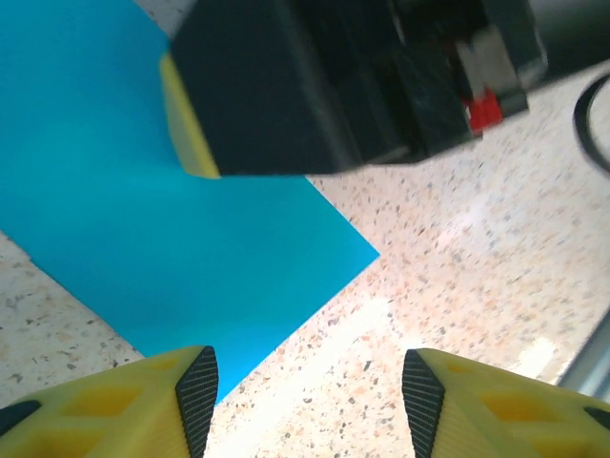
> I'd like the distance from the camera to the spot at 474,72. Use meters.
0.065 meters, roughly.
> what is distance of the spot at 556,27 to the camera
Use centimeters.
It's about 7.6 centimeters away.
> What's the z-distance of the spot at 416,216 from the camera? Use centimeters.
Looks like 20.4 centimeters.
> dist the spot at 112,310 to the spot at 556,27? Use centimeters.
~16.7 centimeters
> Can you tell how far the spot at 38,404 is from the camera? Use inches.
2.4 inches.
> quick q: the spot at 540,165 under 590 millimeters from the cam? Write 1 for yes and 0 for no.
1
